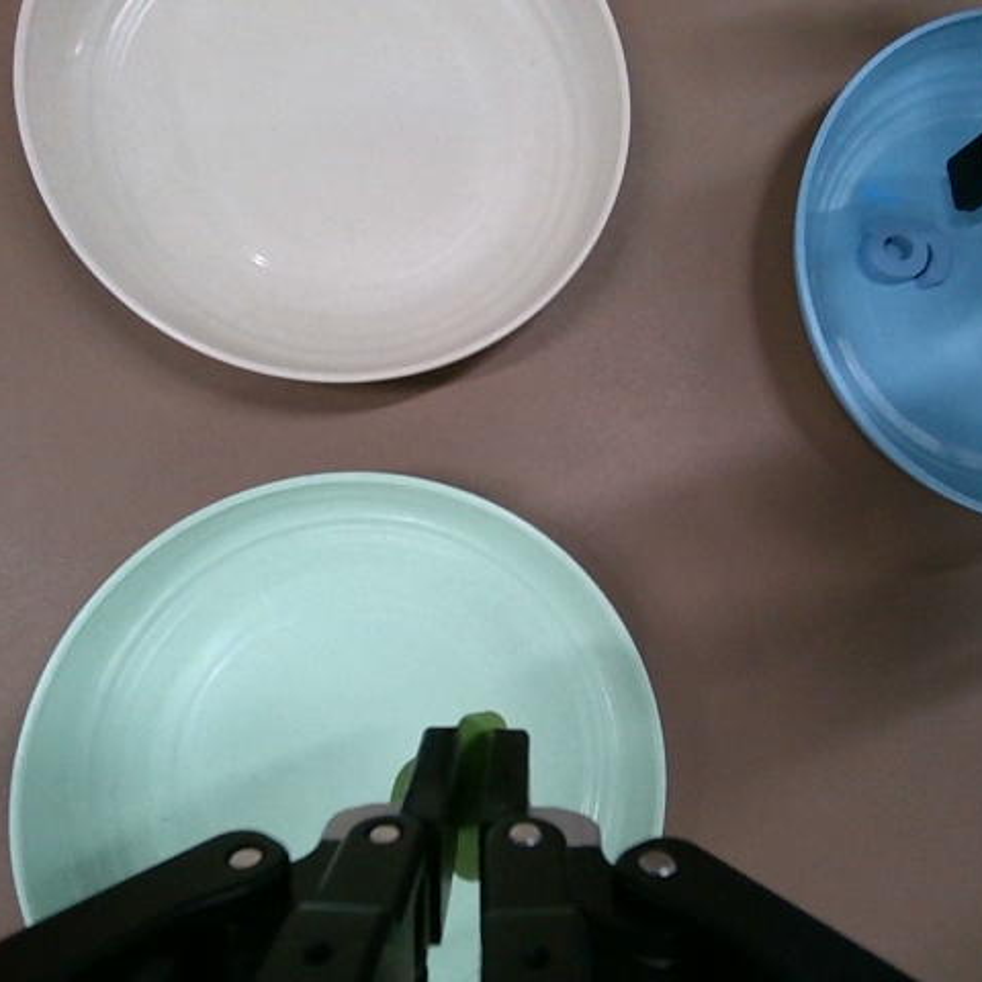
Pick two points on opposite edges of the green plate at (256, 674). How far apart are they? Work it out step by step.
Real size ≈ 18.4 cm
Edge pixels: (26, 715), (634, 647)
Apparent size = √((634 − 26)² + (715 − 647)²) = 612 px
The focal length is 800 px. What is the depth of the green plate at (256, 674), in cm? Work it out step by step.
Distance = focal length × real size ÷ apparent size = 800 × 18.4 ÷ 612 = 24.1 cm
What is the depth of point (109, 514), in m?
0.26
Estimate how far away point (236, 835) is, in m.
0.12
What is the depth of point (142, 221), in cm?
26.3
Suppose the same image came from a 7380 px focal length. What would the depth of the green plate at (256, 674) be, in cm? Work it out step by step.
Distance = focal length × real size ÷ apparent size = 7380 × 18.4 ÷ 612 = 221.9 cm
